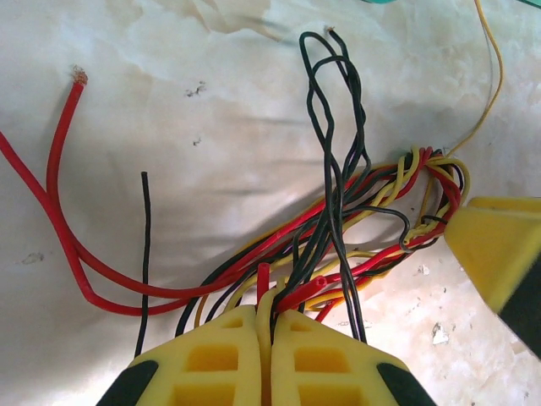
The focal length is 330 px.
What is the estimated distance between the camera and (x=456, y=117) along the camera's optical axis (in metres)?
0.221

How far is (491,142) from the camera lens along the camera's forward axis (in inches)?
9.51

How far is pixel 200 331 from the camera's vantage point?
0.077 metres

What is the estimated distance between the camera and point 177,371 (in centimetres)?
6.1

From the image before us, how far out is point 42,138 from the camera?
0.358ft

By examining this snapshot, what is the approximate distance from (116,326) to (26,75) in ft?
0.294

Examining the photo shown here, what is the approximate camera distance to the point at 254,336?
0.075 metres

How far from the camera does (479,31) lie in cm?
24.0

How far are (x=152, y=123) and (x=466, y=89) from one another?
21.5cm

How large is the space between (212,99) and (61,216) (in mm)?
72

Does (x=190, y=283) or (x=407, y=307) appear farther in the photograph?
(x=407, y=307)

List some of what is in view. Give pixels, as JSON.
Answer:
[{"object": "loose red cable", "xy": [59, 211]}, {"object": "thin yellow wire", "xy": [500, 74]}]

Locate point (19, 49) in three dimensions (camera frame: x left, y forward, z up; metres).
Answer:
(0.080, 0.107, 0.051)

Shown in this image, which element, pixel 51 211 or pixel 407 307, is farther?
pixel 407 307

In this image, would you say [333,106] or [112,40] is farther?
[333,106]

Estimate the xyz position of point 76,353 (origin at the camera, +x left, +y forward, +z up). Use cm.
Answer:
(6.4, 11.1, -5.0)

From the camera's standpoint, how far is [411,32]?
20.3cm

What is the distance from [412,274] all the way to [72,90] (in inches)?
7.49
